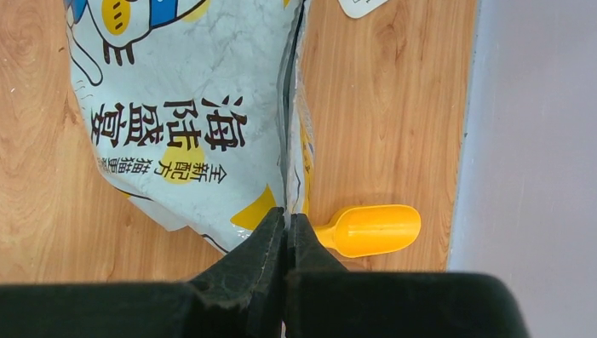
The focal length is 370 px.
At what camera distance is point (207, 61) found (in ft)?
0.527

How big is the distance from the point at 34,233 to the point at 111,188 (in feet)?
0.238

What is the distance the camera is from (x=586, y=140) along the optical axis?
421 mm

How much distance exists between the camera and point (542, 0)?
1.593 ft

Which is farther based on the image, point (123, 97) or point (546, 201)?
point (546, 201)

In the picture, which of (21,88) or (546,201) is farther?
(546,201)

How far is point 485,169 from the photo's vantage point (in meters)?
0.532

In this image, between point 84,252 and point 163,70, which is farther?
point 84,252

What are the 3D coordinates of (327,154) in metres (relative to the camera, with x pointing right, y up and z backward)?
(0.036, 0.018, -0.449)

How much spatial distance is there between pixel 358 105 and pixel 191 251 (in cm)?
26.5

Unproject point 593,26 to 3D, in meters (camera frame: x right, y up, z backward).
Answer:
(0.349, 0.169, -0.427)

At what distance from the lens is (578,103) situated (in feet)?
1.416

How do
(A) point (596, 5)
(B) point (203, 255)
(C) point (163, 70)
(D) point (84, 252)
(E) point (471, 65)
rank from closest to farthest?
(C) point (163, 70)
(D) point (84, 252)
(B) point (203, 255)
(A) point (596, 5)
(E) point (471, 65)

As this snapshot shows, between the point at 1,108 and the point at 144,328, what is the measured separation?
0.372 meters

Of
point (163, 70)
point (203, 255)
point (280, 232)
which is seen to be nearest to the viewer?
point (280, 232)

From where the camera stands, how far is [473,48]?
55.2cm

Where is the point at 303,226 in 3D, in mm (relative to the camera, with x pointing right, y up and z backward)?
(2, -19, -123)

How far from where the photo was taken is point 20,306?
0.033 metres

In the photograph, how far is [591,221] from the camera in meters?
0.407

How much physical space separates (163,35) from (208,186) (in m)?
0.073

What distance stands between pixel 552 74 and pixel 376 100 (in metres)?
0.226

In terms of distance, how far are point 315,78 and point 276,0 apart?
0.992ft

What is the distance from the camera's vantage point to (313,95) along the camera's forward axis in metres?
0.438
